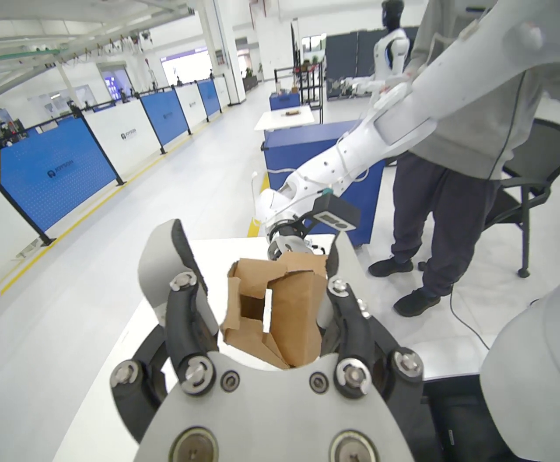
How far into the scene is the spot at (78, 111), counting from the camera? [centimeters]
Approximately 253.8 cm
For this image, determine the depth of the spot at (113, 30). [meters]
Approximately 4.673 m
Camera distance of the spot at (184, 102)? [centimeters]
Approximately 460.6 cm
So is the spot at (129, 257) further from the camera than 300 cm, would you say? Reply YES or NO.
NO
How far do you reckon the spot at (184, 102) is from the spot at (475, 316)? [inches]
Approximately 229.3 in
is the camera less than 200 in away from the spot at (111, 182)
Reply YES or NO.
YES
